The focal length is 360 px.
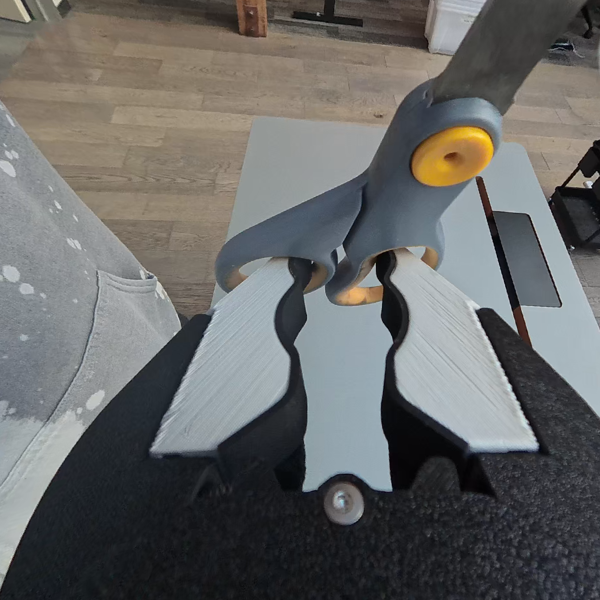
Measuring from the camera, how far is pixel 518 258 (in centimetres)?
72.7

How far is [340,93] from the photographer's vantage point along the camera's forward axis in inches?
88.00

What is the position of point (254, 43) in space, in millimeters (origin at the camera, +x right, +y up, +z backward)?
(-311, 1835, -2473)

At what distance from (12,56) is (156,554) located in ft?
10.25

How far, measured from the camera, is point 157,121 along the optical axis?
2031 mm

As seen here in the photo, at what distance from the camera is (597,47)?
2.80 meters

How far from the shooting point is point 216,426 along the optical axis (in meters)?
0.07

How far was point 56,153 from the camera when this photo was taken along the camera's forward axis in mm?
1882

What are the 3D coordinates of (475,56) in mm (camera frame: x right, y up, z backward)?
(34, 47, -61)

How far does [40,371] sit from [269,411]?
19.4 centimetres

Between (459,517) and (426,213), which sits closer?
(459,517)

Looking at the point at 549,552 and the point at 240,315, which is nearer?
the point at 549,552

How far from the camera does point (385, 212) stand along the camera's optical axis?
0.09 metres

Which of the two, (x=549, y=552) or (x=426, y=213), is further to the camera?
(x=426, y=213)

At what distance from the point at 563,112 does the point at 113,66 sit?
3.04 m

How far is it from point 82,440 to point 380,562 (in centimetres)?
5.5

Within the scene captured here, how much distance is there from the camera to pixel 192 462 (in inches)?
2.60

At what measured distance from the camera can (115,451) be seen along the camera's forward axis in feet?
0.23

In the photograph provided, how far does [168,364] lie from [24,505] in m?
0.20

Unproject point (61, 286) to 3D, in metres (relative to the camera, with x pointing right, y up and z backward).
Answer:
(-0.136, 0.010, -0.229)

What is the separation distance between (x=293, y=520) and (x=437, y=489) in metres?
0.02
